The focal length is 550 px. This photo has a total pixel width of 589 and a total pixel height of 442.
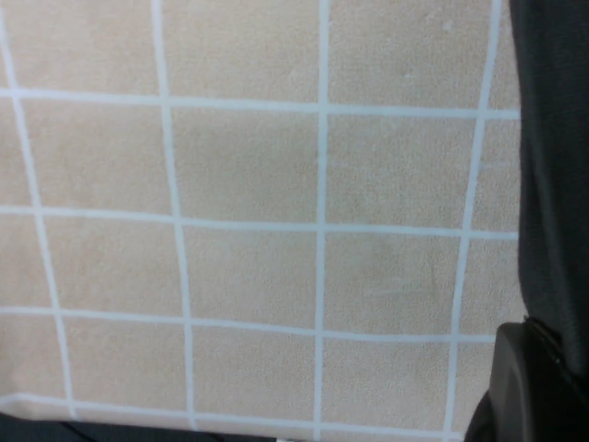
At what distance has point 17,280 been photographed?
206 millimetres

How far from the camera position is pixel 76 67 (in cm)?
17.4

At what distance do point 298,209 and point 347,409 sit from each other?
10.5 cm

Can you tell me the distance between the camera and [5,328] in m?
0.215

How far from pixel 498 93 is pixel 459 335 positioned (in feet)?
0.284

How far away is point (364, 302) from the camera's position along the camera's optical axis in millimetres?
195

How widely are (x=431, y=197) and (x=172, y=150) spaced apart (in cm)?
8.5

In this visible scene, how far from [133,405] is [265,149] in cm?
11.8

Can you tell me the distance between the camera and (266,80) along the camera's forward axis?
0.169 meters

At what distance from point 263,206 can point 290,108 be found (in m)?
0.034

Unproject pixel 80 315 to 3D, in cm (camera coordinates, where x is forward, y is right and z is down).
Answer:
(20.9, -7.8, 3.5)

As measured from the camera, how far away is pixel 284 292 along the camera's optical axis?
0.646 feet

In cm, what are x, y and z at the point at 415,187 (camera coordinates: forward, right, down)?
(17.8, 3.9, -1.1)

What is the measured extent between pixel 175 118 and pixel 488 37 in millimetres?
97

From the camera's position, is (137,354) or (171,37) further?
(137,354)

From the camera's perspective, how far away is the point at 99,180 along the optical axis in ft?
0.617

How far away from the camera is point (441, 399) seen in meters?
0.207

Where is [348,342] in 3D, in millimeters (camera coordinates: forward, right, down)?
(103, 10, 23)

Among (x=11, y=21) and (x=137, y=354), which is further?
(x=137, y=354)

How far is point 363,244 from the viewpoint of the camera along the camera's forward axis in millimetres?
187

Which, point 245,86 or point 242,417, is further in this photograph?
point 242,417
